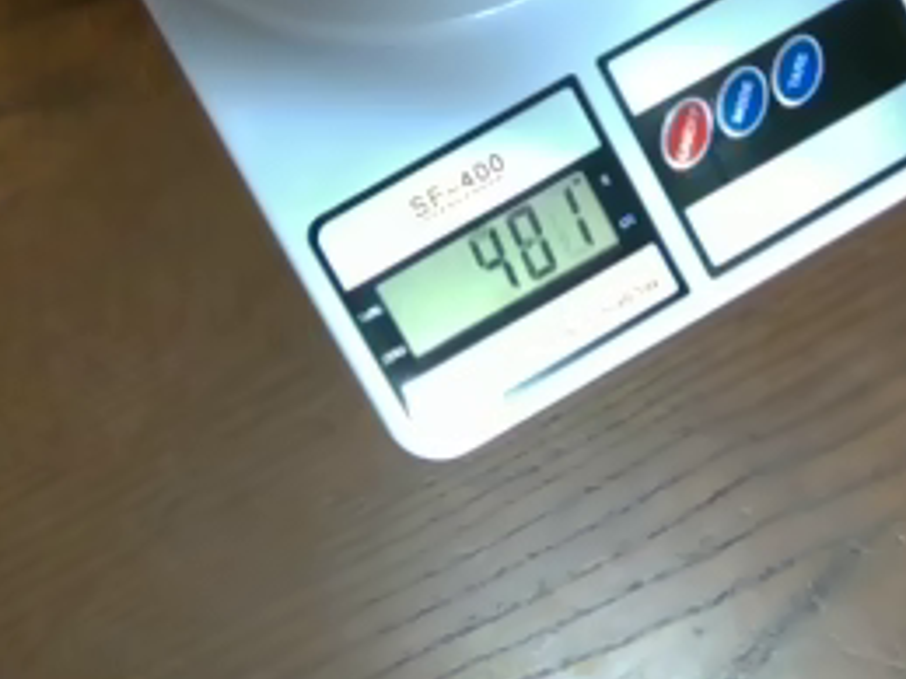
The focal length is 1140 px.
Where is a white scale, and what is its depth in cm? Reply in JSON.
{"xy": [571, 71], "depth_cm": 24.8}
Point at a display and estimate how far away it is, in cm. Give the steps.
Position in the image: (547, 236)
Edge pixels: (398, 322), (602, 207)
Span in pixels = sqrt((602 - 398)^2 + (322 - 207)^2) = 234 px
True span: about 5.1 cm
Distance from the camera = focal length * true span / span in pixels = 1140 * 5.1 / 234 = 24.8 cm
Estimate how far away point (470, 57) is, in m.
0.246
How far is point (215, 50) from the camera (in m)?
0.243
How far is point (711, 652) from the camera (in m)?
0.264
